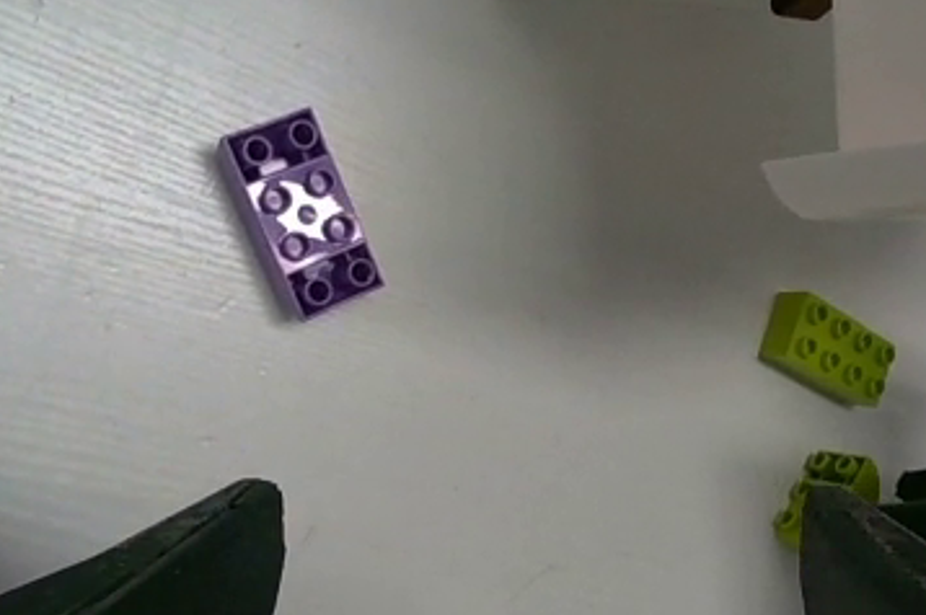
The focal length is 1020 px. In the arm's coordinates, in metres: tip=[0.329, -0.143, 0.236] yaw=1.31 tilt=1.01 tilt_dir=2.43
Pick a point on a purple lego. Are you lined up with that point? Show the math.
Purple lego: pixel (285, 182)
Spot straight below the gripper: (177, 435)
Gap right in the picture ≈ 0.029 m
Gap up in the picture ≈ 0.083 m
Picture right, in the arm's axes = (cos(yaw), sin(yaw)) = (cos(1.31), sin(1.31)) = (0.258, 0.966)
Picture up, in the arm's axes = (-sin(yaw), cos(yaw)) = (-0.966, 0.258)
Move = gap right × picture right + gap up × picture up = 0.029 × (0.258, 0.966) + 0.083 × (-0.966, 0.258) = (-0.073, 0.049) m
Target = tip + move = (0.329, -0.143) + (-0.073, 0.049) = (0.256, -0.094) m
Length of the move = √((-0.073)² + 0.049²) = 0.088 m
Lined up (within 0.02 m)? 0.088 ≥ 0.02, so no
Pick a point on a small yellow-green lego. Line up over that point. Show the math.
Small yellow-green lego: pixel (818, 344)
Spot straight below the gripper: (177, 435)
Gap right in the picture ≈ 0.266 m
Gap up in the picture ≈ 0.034 m
Picture right, in the arm's axes = (cos(yaw), sin(yaw)) = (cos(1.31), sin(1.31)) = (0.258, 0.966)
Picture up, in the arm's axes = (-sin(yaw), cos(yaw)) = (-0.966, 0.258)
Move = gap right × picture right + gap up × picture up = 0.266 × (0.258, 0.966) + 0.034 × (-0.966, 0.258) = (0.036, 0.266) m
Target = tip + move = (0.329, -0.143) + (0.036, 0.266) = (0.365, 0.123) m
Length of the move = √(0.036² + 0.266²) = 0.268 m
Lined up before the move (within 0.02 m)? 0.268 ≥ 0.02, so no
